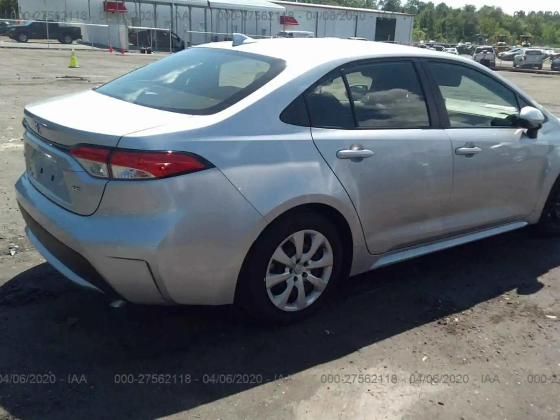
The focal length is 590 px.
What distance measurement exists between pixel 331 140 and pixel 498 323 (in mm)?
1675

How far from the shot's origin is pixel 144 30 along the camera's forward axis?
4290cm

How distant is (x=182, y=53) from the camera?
446cm

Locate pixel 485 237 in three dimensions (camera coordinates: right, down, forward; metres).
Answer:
(1.65, 0.22, 4.65)

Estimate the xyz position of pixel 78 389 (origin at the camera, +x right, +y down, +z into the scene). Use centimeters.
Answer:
(-102, 91, 303)

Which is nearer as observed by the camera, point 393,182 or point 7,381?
point 7,381

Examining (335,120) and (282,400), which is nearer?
(282,400)

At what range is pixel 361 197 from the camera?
12.1 feet

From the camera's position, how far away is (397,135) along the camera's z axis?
3.89 m

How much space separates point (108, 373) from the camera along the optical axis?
3173 millimetres

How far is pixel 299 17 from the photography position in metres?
59.1

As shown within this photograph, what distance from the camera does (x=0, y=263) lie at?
4450 millimetres

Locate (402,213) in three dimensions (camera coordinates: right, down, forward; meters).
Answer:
(0.83, 0.02, 3.97)

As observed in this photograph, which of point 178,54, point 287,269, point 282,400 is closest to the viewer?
point 282,400

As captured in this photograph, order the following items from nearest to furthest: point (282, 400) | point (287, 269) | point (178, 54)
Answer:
1. point (282, 400)
2. point (287, 269)
3. point (178, 54)

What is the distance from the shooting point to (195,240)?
3119mm

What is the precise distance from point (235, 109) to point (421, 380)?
183 cm

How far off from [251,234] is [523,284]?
8.00ft

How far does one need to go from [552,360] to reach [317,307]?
4.82 feet

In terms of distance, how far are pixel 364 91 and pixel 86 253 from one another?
6.52ft

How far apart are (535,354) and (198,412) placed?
2.07 meters

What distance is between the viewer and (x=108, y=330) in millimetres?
3591
